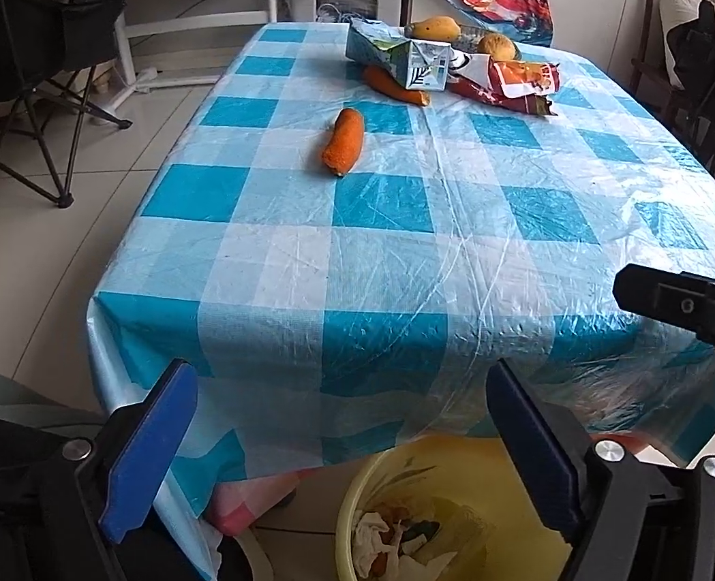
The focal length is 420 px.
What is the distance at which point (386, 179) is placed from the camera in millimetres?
252

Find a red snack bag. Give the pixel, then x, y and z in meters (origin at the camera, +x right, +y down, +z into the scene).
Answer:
(514, 83), at (0.148, -0.188, 0.335)

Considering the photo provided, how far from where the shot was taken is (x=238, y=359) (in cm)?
18.5

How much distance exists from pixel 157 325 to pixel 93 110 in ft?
4.18

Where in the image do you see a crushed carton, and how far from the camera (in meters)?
[403,57], 0.302 meters

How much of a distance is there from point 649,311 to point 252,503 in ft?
1.05

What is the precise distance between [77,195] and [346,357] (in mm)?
1044

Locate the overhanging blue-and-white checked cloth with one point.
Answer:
[410, 252]

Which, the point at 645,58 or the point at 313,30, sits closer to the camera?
the point at 313,30

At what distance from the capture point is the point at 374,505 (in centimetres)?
42.9

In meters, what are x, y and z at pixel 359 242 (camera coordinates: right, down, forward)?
(0.001, -0.024, 0.210)

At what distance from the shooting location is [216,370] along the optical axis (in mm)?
194

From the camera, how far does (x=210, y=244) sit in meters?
0.20

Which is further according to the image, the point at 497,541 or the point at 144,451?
the point at 497,541

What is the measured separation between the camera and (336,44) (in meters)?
0.43

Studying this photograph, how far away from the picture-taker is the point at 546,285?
0.20 m

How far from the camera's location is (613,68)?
3.914 feet

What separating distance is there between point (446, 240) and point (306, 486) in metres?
0.43

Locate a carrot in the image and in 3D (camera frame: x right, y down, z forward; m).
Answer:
(345, 142), at (-0.007, -0.091, 0.247)

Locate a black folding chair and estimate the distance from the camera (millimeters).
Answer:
[7, 60], 556 millimeters

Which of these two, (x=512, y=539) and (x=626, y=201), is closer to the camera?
(x=626, y=201)

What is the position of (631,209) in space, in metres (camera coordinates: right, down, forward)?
(0.196, -0.053, 0.250)
